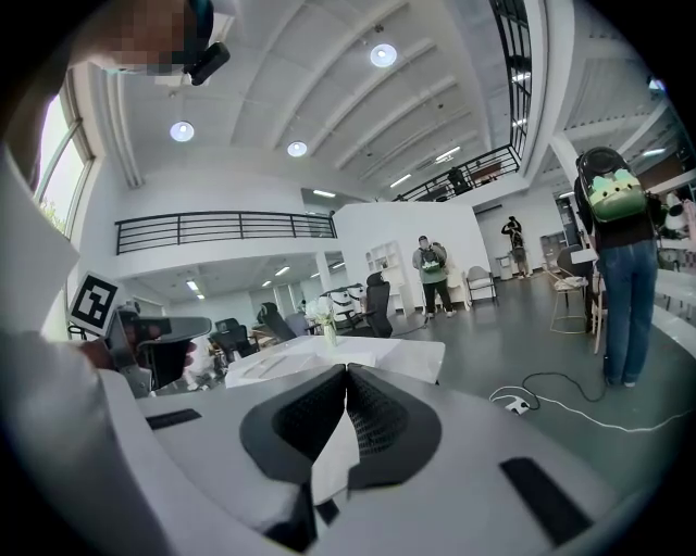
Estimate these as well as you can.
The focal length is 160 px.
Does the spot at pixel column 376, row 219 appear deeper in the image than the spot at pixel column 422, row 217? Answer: yes
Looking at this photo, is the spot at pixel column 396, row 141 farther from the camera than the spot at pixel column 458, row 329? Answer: yes
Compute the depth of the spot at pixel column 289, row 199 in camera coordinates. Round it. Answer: about 4.6 metres
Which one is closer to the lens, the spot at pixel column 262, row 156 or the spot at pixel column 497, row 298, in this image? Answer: the spot at pixel column 497, row 298
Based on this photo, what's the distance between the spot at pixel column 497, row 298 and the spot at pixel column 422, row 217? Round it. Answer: about 2.5 metres
